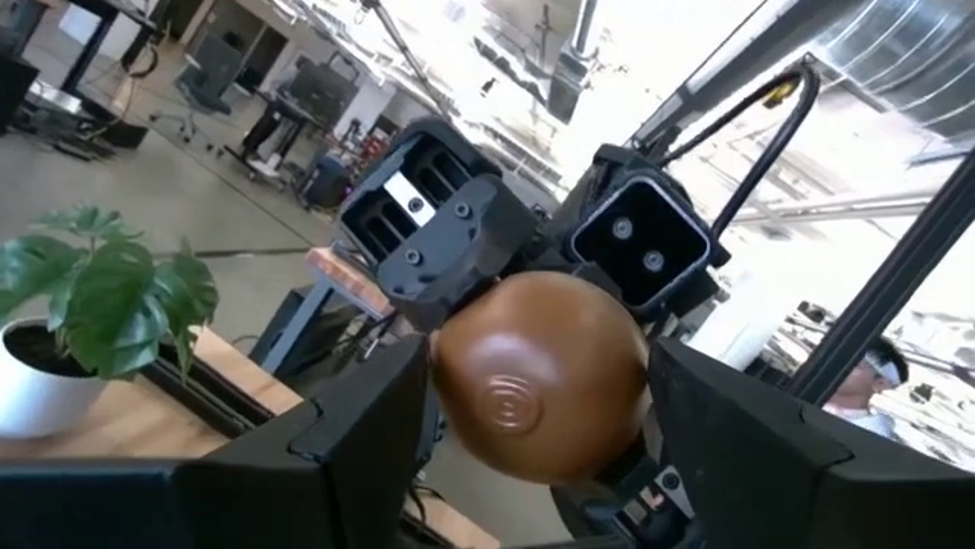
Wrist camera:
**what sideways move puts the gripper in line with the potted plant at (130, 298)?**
313 millimetres left

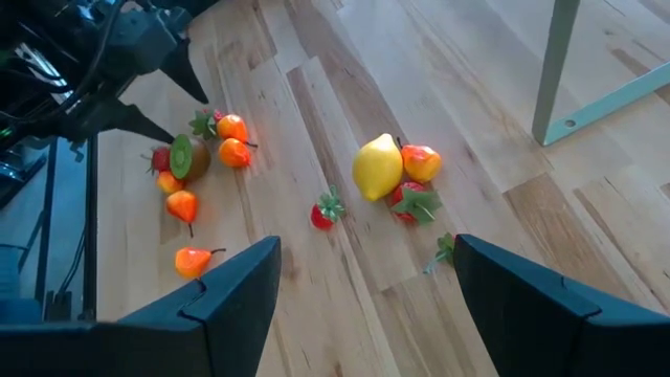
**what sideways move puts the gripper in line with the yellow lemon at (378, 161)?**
20 millimetres right

